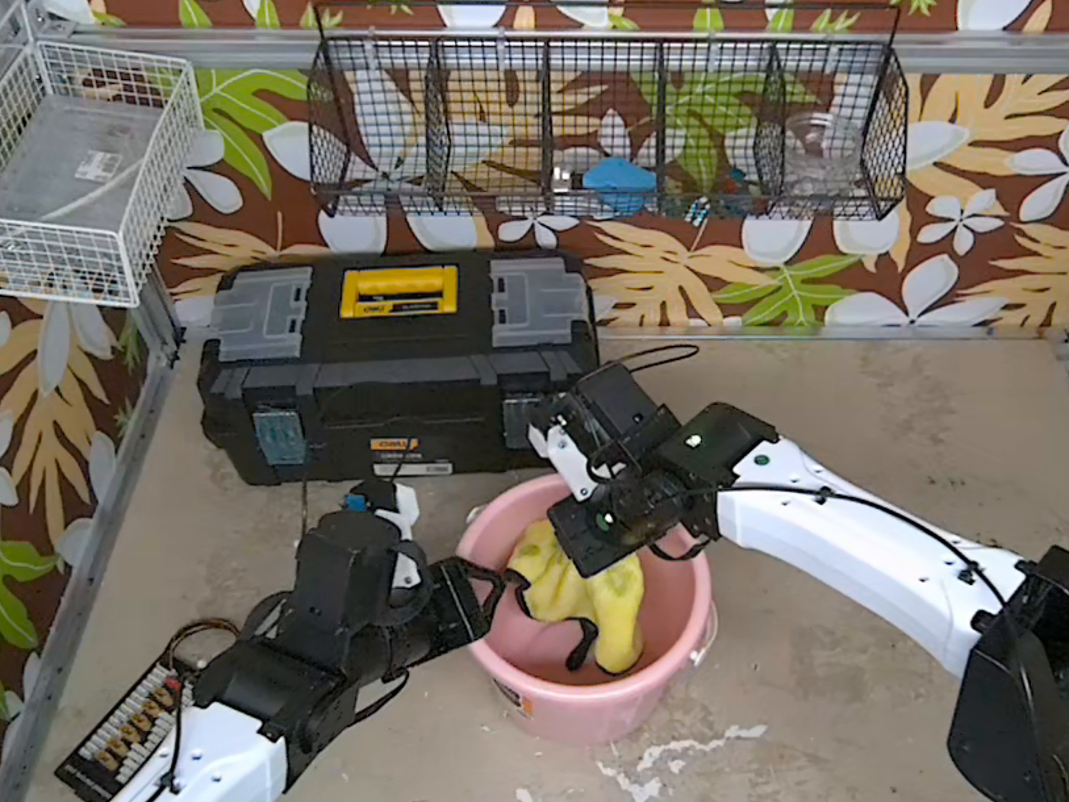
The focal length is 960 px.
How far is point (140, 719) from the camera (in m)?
0.894
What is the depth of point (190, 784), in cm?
51.5
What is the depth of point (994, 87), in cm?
100.6
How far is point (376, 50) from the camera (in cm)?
93.4
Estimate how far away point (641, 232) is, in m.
1.153
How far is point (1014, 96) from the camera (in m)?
1.012
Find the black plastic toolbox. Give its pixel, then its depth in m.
(376, 360), 0.966 m
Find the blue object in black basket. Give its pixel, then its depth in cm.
(623, 183), 96.3 cm
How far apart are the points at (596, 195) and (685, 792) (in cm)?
56.8
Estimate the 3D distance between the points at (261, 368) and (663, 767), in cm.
54.6
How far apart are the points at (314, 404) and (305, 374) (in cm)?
3.2
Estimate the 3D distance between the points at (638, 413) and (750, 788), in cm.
40.0
